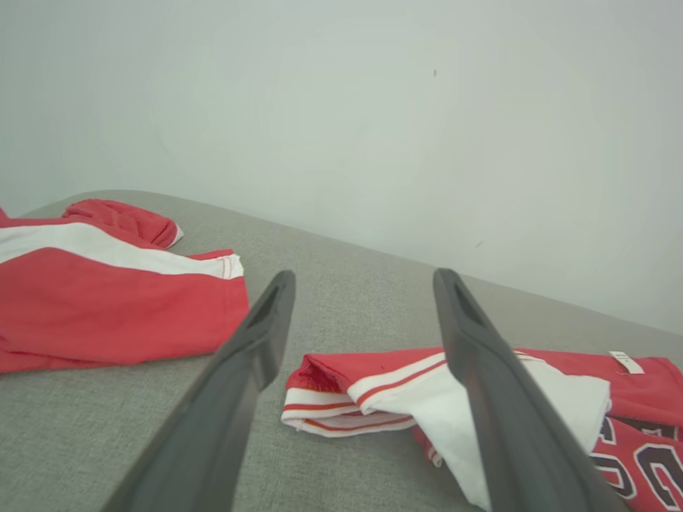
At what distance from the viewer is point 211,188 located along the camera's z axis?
62.9cm

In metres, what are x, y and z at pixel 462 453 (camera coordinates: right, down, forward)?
(0.064, 0.105, 0.172)

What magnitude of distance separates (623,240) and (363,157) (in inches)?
20.30

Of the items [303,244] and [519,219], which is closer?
[303,244]

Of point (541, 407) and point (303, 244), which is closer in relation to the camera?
point (541, 407)

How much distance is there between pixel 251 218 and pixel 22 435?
33.3 centimetres

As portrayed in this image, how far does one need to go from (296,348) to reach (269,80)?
457 millimetres

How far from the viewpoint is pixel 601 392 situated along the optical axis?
0.686 ft

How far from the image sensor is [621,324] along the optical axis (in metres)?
0.470

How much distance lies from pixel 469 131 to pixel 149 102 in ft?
1.722

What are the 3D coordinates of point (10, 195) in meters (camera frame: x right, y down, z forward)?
(-0.627, -0.116, 0.663)

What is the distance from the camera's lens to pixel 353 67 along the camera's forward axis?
536 mm

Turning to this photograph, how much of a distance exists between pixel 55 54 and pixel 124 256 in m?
0.514

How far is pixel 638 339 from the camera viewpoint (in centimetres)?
43.6

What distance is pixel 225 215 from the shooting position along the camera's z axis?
17.95 inches

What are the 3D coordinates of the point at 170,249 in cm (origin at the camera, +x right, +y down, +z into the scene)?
(-16.9, -0.6, 35.0)

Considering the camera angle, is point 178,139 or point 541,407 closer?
point 541,407

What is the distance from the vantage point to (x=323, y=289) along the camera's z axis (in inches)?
13.49

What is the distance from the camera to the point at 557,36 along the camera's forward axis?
49.4cm

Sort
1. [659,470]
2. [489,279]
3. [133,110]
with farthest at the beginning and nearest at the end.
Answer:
[489,279]
[133,110]
[659,470]

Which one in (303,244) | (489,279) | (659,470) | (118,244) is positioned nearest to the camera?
(659,470)

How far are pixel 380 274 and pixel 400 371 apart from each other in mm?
197

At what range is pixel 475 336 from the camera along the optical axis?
76 millimetres
